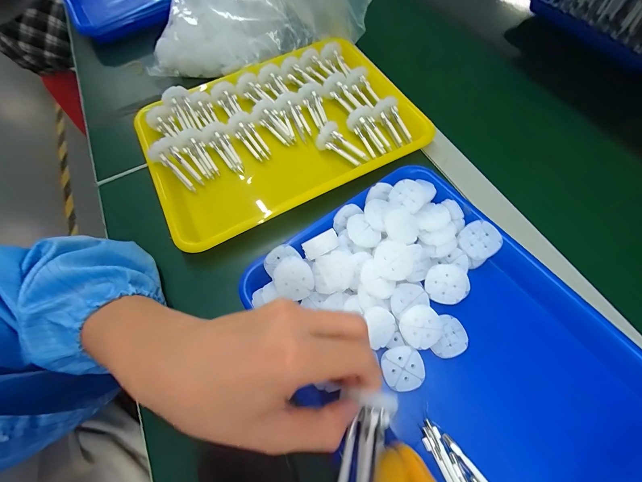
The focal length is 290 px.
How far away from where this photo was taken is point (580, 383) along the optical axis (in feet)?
0.813

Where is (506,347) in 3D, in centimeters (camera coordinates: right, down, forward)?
(17.9, 10.3, 27.9)

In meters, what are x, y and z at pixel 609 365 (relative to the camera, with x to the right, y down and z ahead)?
(0.241, 0.104, 0.242)

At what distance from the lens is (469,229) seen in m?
0.283

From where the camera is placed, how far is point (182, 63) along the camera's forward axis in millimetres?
463

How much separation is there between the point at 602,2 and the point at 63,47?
1.339 meters

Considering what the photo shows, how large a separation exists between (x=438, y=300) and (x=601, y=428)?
0.498ft

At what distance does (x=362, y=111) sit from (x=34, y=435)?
0.426 metres

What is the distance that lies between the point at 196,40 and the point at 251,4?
9.8 cm

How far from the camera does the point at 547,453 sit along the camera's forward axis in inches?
9.21

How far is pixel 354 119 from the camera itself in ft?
1.183

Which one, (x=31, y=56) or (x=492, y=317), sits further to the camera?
(x=31, y=56)

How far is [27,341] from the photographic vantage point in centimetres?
22.0

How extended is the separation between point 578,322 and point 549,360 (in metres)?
0.042

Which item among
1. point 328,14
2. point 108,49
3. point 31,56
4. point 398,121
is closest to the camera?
point 398,121

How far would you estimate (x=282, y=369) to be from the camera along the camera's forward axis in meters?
0.146

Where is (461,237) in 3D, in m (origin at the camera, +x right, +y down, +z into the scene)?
(0.139, -0.003, 0.285)

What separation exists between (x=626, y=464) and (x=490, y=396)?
8.9cm

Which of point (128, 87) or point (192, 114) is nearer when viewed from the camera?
point (192, 114)

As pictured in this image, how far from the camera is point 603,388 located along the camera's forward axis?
23.9 cm

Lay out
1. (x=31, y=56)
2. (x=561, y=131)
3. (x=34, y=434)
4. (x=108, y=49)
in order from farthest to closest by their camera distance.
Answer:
(x=31, y=56) → (x=561, y=131) → (x=108, y=49) → (x=34, y=434)

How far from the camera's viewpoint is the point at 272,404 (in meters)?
0.155

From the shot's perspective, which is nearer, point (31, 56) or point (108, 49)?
point (108, 49)
